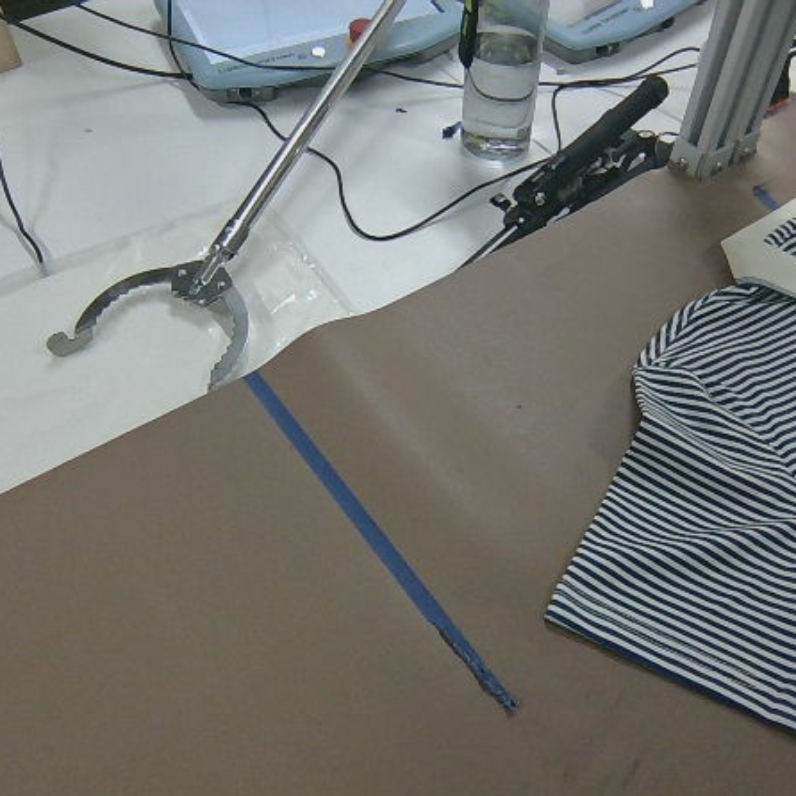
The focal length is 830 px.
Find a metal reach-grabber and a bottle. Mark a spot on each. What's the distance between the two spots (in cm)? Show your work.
Metal reach-grabber: at (199, 281), depth: about 66.9 cm
Bottle: at (500, 40), depth: about 72.8 cm
Difference across the image: about 33.3 cm
Depth difference = 72.8 - 66.9 = 5.9 cm
Distance = sqrt(difference across the image^2 + depth difference^2) = sqrt(33.3^2 + 5.9^2) = 33.8 cm
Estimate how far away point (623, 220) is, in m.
0.61
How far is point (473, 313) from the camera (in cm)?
54.9
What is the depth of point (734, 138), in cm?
61.5
